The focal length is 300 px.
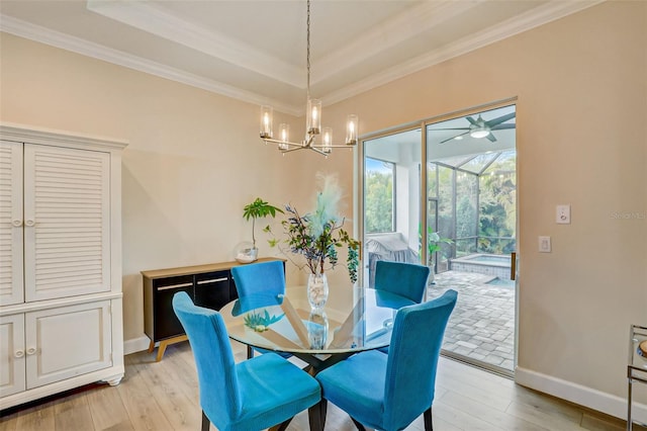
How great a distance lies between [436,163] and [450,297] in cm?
199

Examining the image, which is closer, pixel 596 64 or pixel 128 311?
pixel 596 64

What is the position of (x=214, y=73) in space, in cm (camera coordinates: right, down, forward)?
(-118, -155, 332)

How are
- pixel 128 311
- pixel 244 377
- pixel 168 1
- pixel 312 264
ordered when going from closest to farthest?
pixel 244 377, pixel 312 264, pixel 168 1, pixel 128 311

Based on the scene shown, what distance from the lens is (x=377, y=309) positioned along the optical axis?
6.88 feet

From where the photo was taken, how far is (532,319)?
7.71ft

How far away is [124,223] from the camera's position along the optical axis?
295cm

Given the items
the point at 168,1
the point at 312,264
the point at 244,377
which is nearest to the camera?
the point at 244,377

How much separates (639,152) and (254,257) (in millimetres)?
3452

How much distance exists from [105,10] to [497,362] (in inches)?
170

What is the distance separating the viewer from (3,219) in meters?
2.04

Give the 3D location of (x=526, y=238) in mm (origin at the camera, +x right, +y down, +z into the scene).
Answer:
(1590, 178, 2389)

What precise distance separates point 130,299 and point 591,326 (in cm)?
384

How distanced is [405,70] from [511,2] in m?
1.03

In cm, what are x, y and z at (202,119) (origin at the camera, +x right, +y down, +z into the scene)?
(-138, -110, 349)

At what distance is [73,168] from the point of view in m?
2.28

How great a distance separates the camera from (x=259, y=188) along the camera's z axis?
157 inches

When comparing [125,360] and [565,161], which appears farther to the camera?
[125,360]

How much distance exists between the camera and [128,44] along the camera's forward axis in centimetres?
275

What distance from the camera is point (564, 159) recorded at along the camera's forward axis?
7.22 ft

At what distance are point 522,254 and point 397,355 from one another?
171cm

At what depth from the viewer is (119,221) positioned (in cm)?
248

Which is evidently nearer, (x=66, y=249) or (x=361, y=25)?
(x=66, y=249)
